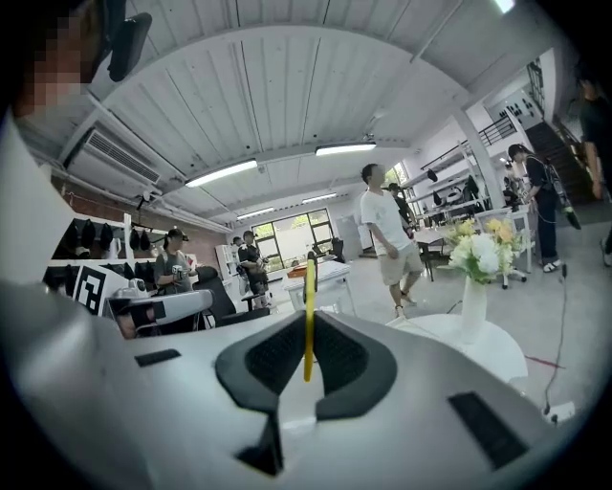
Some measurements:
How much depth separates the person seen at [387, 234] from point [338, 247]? 7.8 feet
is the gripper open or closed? the gripper looks closed, with its black fingertips together around a thin yellow strip.
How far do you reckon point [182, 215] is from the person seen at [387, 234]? 13.0 feet
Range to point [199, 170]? 6.8 feet
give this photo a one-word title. workshop
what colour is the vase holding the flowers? it's white
